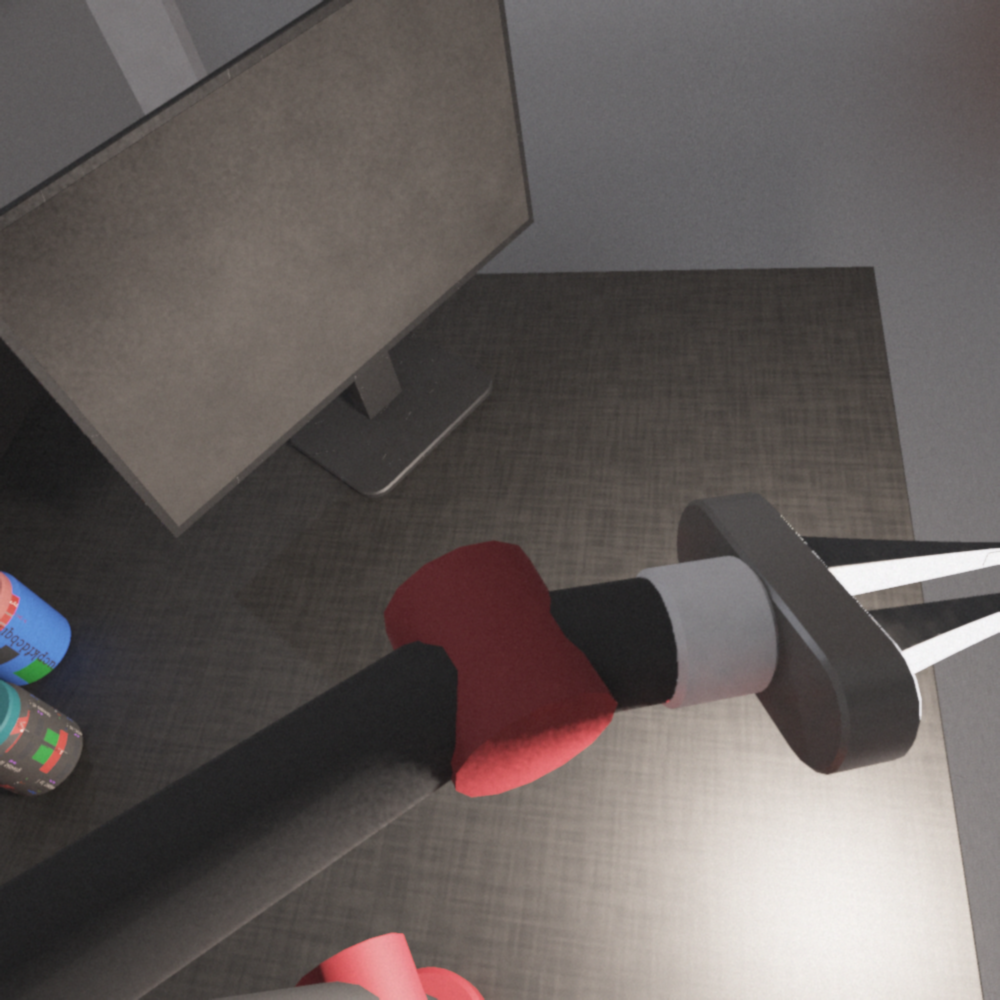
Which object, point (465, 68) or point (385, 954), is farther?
point (465, 68)

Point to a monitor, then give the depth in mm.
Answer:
[277,254], 776 mm

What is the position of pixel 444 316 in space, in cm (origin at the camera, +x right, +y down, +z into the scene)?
(-7.4, -24.4, 111.2)

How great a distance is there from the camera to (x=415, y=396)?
102.3cm

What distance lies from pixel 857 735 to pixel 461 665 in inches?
5.92

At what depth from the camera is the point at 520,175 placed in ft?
3.247

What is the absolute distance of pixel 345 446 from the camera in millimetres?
994

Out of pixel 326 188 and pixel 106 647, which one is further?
pixel 106 647

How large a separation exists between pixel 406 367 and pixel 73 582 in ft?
1.514

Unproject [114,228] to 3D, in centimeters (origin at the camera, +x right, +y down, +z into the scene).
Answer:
(-29.8, -21.0, 64.7)

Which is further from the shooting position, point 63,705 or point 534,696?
point 63,705

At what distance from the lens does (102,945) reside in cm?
25.7

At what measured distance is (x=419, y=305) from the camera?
964 mm

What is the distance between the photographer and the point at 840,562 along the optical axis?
39.5 centimetres

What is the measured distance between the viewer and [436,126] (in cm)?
85.1

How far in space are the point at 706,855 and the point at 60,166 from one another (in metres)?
2.955

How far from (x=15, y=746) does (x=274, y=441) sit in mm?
370

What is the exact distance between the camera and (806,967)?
25.15 inches
